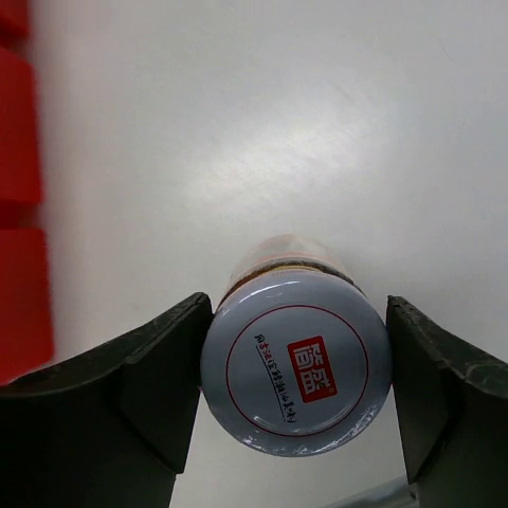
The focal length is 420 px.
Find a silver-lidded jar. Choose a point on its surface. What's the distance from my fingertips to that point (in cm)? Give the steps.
Where the fingertips would meet: pixel (298, 304), depth ≈ 14.9 cm
Silver-lidded jar: pixel (296, 362), depth ≈ 12.2 cm
Ahead = object depth - fingertip depth = 12.2 - 14.9 = -2.7 cm
Right of the fingertips ≈ 0.0 cm
Down from the fingertips ≈ 1.4 cm
Straight-line distance = √(ahead² + right² + down²) = √((-2.7)² + 0.0² + 1.4²) = 3.0 cm
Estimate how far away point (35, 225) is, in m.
0.308
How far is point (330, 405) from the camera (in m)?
0.126
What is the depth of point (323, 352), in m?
0.121
